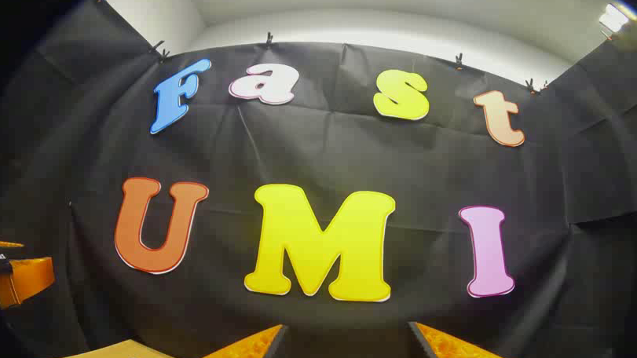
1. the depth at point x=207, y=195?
The depth is 64.5 cm.
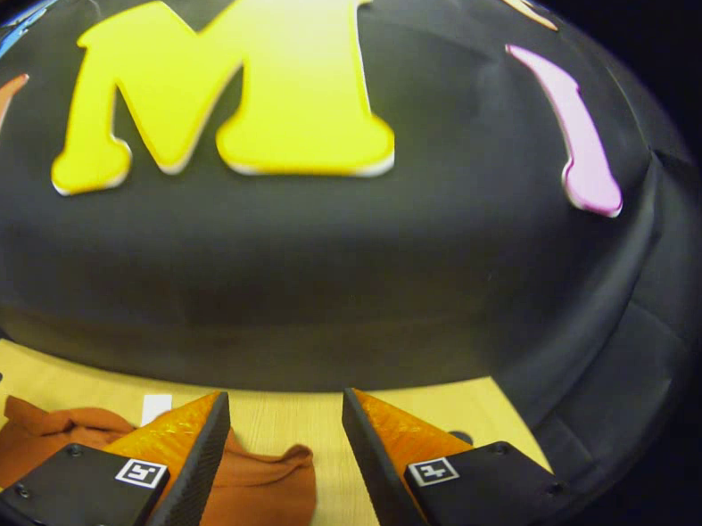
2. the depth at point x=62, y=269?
The depth is 21.1 cm.
